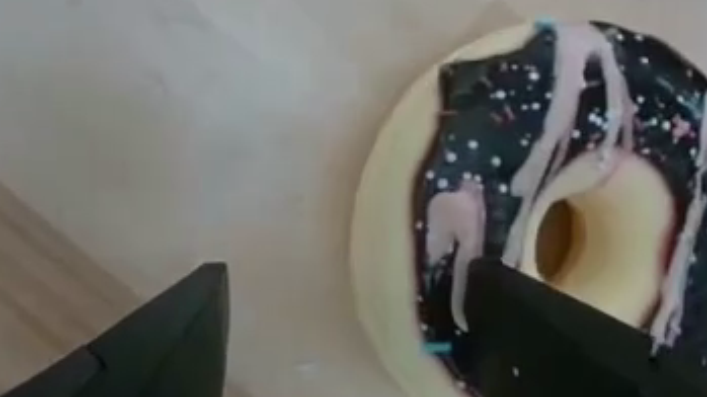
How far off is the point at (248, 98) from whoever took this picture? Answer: The camera depth at the point at (248, 98) is 13 cm.
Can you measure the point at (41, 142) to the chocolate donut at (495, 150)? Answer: The segment joining the point at (41, 142) and the chocolate donut at (495, 150) has a length of 8 cm.
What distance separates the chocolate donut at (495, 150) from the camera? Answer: The distance from the camera to the chocolate donut at (495, 150) is 12 cm.
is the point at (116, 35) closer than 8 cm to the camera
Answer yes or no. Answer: No.
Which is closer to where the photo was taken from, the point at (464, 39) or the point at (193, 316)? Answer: Comparing how far the point at (464, 39) and the point at (193, 316) are from the camera, the nearer is the point at (193, 316).
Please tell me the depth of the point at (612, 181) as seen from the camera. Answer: The camera depth at the point at (612, 181) is 13 cm.
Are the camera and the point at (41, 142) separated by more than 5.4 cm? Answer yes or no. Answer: Yes.
